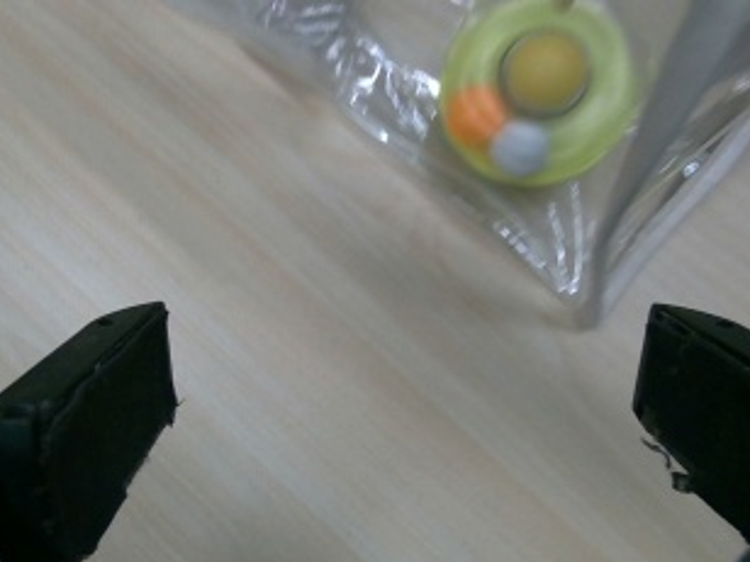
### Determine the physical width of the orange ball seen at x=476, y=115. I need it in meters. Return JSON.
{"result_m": 0.027}

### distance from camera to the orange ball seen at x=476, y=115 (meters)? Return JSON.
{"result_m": 0.229}

